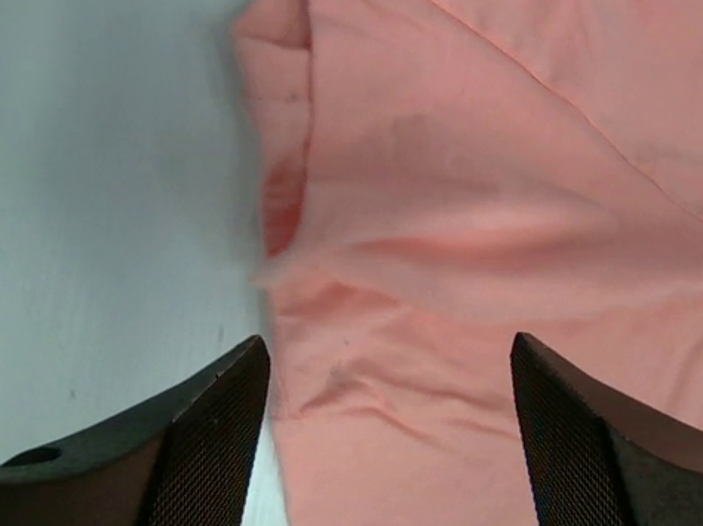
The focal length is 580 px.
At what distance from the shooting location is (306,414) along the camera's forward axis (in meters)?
0.22

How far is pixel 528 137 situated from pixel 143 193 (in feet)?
0.49

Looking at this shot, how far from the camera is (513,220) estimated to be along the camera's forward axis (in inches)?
9.10

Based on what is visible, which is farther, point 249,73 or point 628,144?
point 628,144

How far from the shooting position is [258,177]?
0.21 m

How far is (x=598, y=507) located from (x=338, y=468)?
0.518ft

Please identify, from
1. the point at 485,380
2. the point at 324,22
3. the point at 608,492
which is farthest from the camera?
the point at 485,380

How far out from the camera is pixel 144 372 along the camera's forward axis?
0.699ft

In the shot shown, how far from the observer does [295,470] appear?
0.739ft

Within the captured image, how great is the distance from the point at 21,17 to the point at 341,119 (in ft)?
0.36

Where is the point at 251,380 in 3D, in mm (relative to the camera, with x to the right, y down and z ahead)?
(-23, 27, 131)

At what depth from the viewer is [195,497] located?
0.10 metres

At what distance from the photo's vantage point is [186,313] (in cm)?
21.4

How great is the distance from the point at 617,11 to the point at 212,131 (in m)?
0.17

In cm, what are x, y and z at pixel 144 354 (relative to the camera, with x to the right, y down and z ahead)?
(-7.5, 3.4, 21.3)

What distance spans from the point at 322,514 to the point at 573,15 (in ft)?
0.74

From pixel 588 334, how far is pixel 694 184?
0.276 feet

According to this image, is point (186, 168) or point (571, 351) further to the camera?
point (571, 351)

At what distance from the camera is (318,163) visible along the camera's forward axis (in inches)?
8.35

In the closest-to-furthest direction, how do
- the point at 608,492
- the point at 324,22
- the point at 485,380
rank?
the point at 608,492 → the point at 324,22 → the point at 485,380

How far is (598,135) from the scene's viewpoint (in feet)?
0.77

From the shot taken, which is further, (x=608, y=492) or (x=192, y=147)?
(x=192, y=147)

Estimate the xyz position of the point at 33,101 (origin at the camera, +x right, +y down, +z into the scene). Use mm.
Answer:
(-107, -54, 200)
